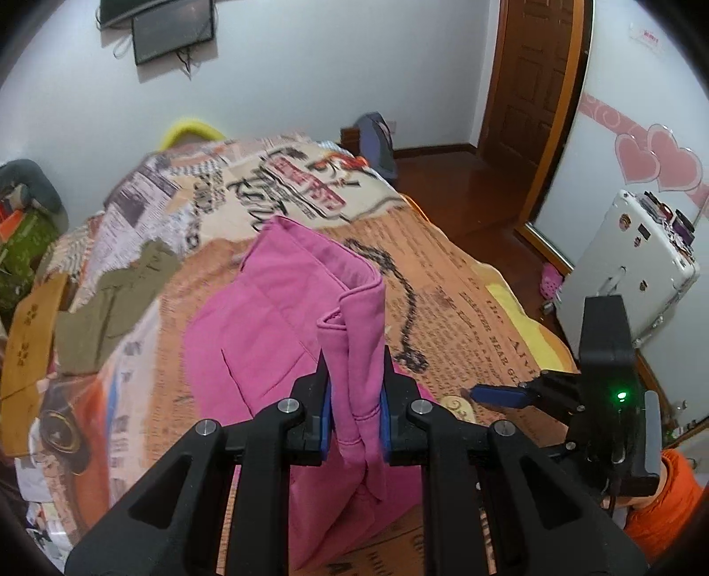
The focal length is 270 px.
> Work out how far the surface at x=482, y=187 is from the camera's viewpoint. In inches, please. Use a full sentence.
From where the picture was taken, the surface at x=482, y=187 is about 63.8 inches away.
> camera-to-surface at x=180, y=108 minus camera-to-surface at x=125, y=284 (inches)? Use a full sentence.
Relative to the surface at x=125, y=284, the surface at x=180, y=108 is further back by 22.0 inches.
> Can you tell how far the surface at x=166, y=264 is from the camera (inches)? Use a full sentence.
The distance from the camera to the surface at x=166, y=264 comes out to 14.5 inches.
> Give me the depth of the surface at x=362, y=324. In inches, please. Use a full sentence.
The scene depth at the surface at x=362, y=324 is 3.5 inches.
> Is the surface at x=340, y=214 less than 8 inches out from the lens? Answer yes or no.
no
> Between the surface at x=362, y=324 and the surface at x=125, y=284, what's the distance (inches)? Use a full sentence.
The surface at x=362, y=324 and the surface at x=125, y=284 sit about 19.9 inches from each other.
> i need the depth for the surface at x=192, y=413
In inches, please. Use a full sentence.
The scene depth at the surface at x=192, y=413 is 7.1 inches.
